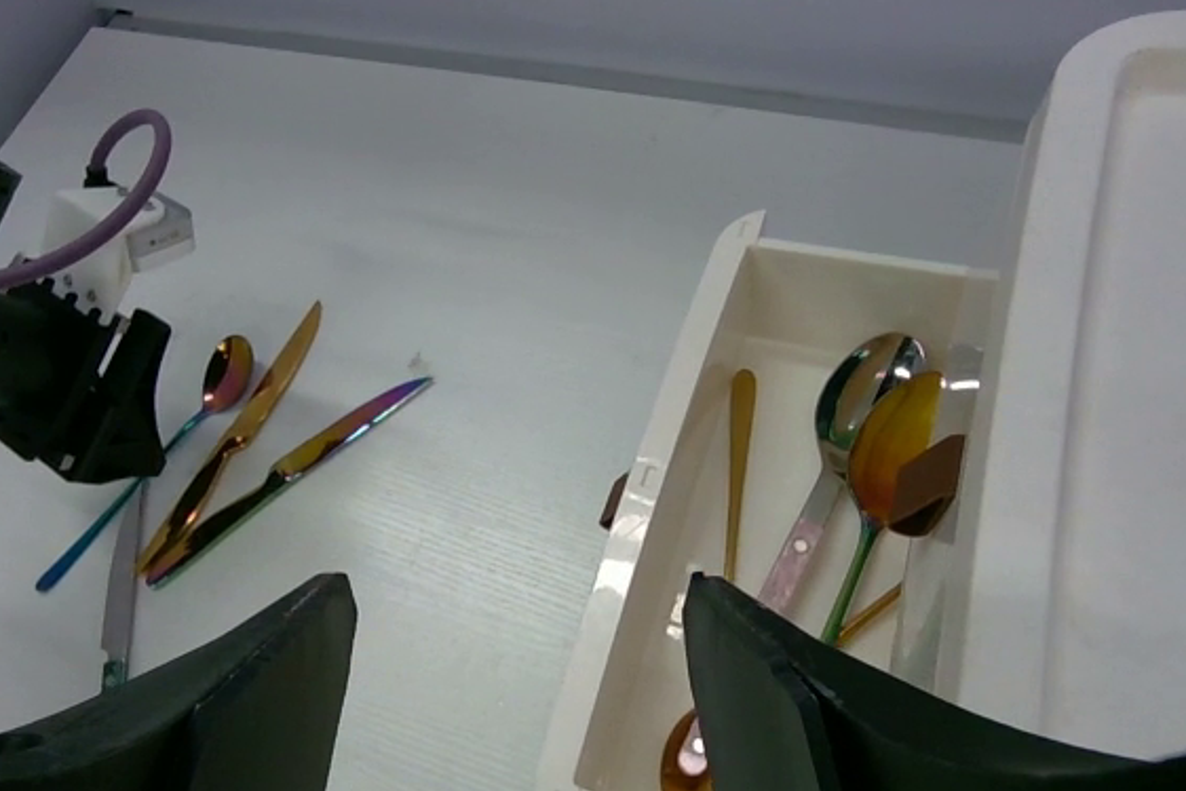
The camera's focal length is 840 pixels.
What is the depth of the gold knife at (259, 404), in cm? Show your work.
Physical size ≈ 20.7 cm
Edges: (144, 573), (322, 313)
Apparent size = √((322 - 144)² + (573 - 313)²) = 315 px
Depth = focal length × physical size / apparent size = 840 × 20.7 / 315 = 55.2 cm
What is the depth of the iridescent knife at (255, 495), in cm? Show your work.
Physical size ≈ 20.6 cm
Edges: (146, 578), (411, 380)
Apparent size = √((411 - 146)² + (578 - 380)²) = 331 px
Depth = focal length × physical size / apparent size = 840 × 20.6 / 331 = 52.3 cm
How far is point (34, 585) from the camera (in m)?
0.529
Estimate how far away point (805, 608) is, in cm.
34.2
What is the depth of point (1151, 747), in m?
0.162
